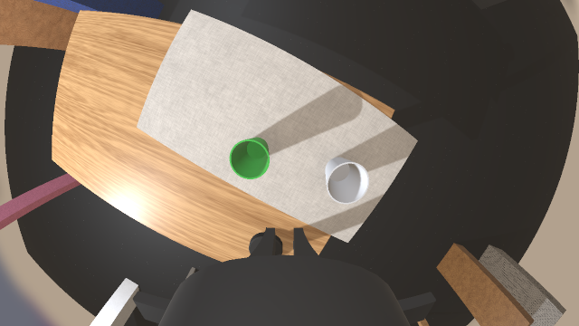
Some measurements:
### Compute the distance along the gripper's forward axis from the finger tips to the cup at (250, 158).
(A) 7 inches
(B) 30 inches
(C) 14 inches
(C)

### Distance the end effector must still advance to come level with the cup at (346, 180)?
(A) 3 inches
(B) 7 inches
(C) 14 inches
(C)

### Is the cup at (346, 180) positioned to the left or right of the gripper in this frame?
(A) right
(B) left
(A)

